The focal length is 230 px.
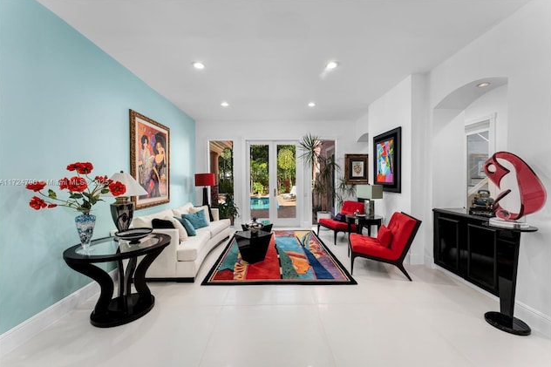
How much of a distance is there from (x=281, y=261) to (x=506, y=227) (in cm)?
271

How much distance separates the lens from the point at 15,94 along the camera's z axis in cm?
192

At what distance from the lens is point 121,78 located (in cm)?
321

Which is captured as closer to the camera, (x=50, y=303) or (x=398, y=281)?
(x=50, y=303)

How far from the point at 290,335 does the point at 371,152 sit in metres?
3.80

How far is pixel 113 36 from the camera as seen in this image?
2.53 m

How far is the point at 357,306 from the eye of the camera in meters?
2.48

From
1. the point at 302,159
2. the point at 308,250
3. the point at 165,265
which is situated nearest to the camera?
the point at 165,265

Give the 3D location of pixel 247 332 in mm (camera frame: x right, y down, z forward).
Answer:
(-250, 1320, 2079)

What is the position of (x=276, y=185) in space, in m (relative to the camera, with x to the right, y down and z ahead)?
(0.04, 0.05, 6.42)

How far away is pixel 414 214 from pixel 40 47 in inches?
186

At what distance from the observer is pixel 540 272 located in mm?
2080

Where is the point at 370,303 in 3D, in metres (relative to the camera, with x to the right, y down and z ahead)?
(1.02, 1.30, 2.53)

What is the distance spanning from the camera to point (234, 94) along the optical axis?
425cm

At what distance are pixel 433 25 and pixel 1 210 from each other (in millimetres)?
4186

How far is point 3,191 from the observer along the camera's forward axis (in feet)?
6.08

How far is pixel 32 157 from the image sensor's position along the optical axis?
2.07m

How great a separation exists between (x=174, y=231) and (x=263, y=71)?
2515 millimetres

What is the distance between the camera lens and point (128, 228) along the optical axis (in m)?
2.80

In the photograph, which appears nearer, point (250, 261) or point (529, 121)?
point (529, 121)

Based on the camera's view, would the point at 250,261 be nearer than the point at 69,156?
No

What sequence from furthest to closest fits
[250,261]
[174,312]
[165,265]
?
[250,261], [165,265], [174,312]

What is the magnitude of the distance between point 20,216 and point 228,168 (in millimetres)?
4521
